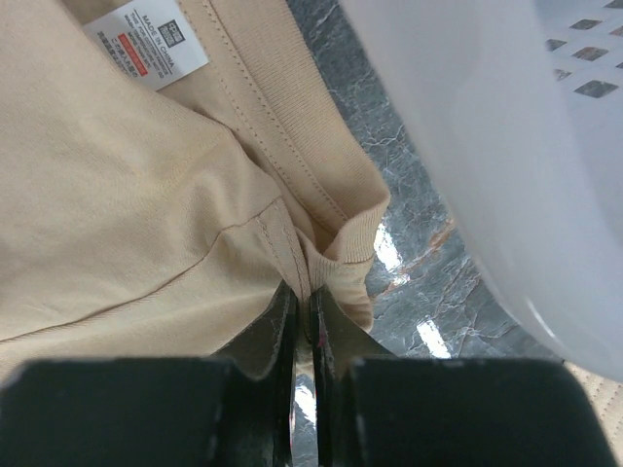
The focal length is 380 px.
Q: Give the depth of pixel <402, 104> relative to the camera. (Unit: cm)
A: 13.6 cm
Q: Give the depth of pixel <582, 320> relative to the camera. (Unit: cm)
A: 17.6 cm
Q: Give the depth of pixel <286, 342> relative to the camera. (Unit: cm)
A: 10.3 cm
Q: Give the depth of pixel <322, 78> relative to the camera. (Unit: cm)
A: 13.1 cm
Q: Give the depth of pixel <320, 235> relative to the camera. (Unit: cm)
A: 14.6 cm
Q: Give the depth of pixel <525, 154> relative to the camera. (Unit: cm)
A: 14.2 cm
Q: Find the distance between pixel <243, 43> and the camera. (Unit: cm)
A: 12.0 cm
